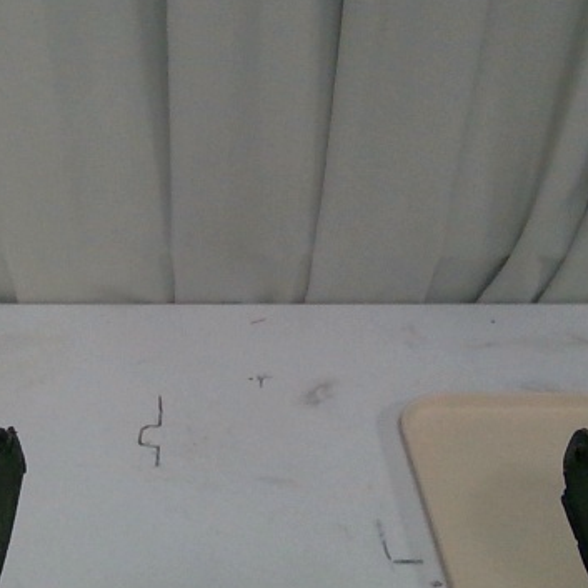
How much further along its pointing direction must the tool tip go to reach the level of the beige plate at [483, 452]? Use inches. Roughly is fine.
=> 10 in
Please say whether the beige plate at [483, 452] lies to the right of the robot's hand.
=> yes
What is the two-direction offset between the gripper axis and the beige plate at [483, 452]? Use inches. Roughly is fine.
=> 7 in right / 10 in down
